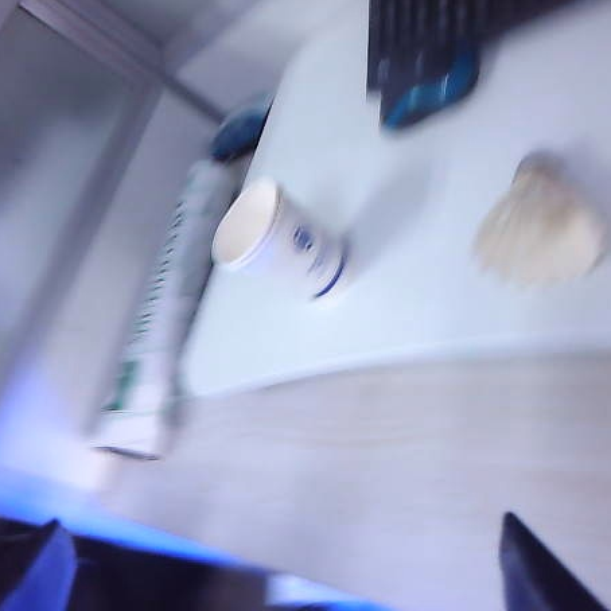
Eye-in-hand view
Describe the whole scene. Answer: A tilted, blurry view shows a white surface with a paper cup, a pale fan-shaped object and a dark ridged item with a teal part. A long white object with green markings lies beside the surface on the left. Dark gripper tips show at the bottom corners, with a blue glow at the lower left.
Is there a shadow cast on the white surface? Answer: Yes, a soft shadow falls across the white surface.
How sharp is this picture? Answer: Blurry, with noticeable motion blur.
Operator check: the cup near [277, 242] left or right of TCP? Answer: left
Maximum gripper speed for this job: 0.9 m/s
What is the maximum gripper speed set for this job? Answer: The maximum gripper speed is 0.9 m/s.
